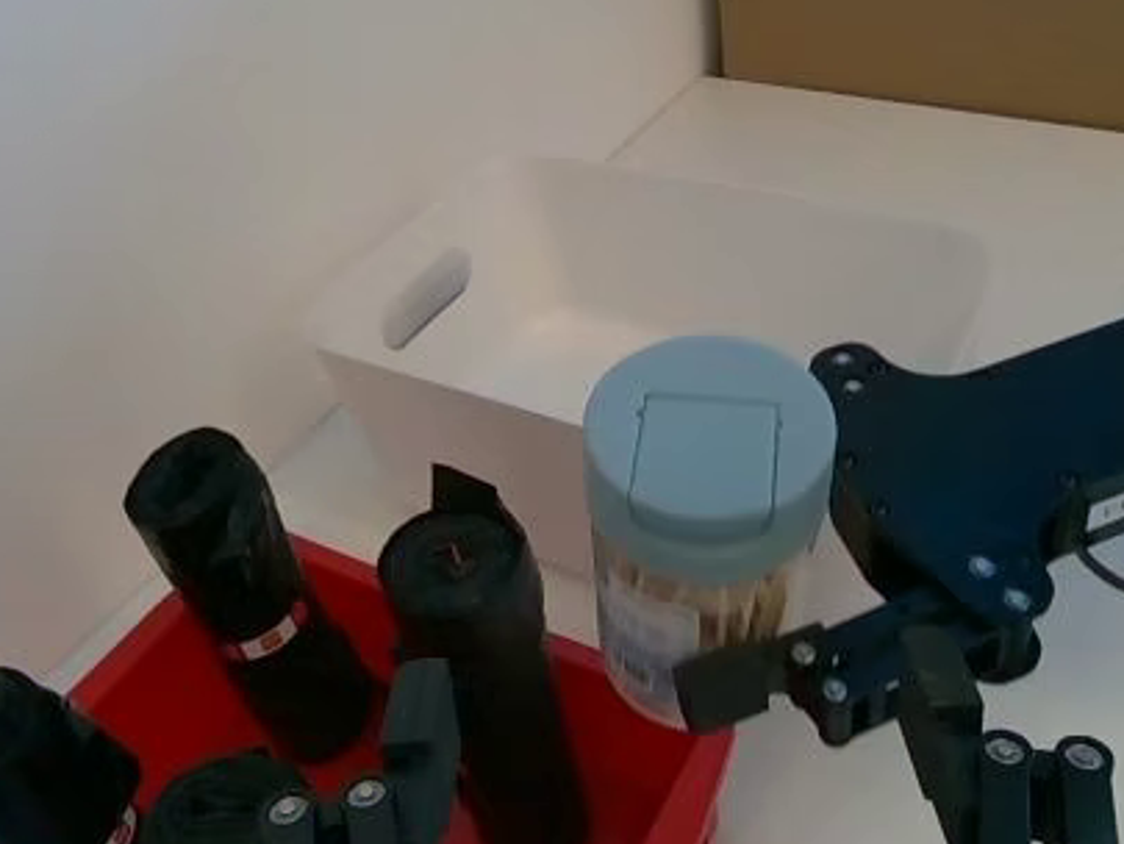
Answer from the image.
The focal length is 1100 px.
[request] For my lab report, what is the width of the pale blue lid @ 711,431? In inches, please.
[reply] It's about 1.8 inches across.
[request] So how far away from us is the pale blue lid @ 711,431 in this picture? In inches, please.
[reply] 8.3 inches or so.
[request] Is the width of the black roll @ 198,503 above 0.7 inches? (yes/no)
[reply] Yes.
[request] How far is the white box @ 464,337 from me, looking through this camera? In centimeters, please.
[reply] Its depth is about 63.4 centimeters.
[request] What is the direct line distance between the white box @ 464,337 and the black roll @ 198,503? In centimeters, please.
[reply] Around 27.9 centimeters.
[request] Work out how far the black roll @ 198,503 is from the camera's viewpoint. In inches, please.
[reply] Looks like 14.4 inches.
